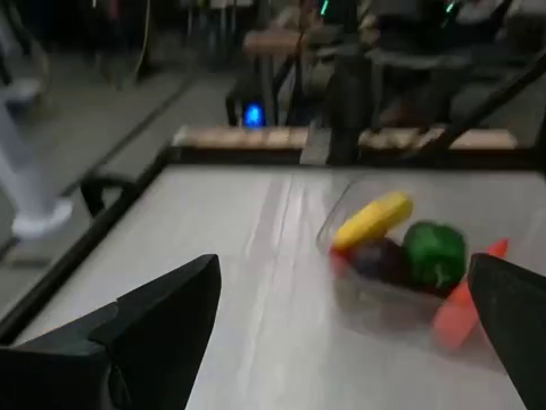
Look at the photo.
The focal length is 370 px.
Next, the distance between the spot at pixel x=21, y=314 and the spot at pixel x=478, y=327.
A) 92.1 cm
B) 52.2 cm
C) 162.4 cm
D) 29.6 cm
B

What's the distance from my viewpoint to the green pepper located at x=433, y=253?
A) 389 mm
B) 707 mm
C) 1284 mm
A

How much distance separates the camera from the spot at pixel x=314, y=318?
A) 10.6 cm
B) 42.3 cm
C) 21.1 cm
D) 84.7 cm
B

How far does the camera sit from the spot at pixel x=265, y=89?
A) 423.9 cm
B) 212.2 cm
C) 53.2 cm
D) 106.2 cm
B

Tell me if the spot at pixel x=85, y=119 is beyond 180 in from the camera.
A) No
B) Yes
A

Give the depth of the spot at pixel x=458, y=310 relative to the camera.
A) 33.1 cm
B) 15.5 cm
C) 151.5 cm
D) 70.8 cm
A

